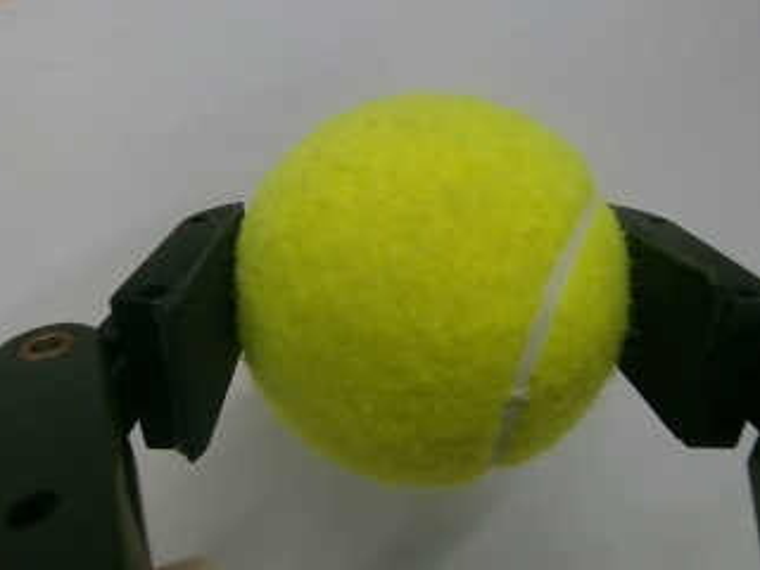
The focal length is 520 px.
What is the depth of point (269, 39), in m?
0.192
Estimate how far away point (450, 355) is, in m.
0.074
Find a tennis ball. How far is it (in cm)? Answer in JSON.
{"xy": [433, 264], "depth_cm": 7.4}
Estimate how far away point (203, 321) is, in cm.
8.4
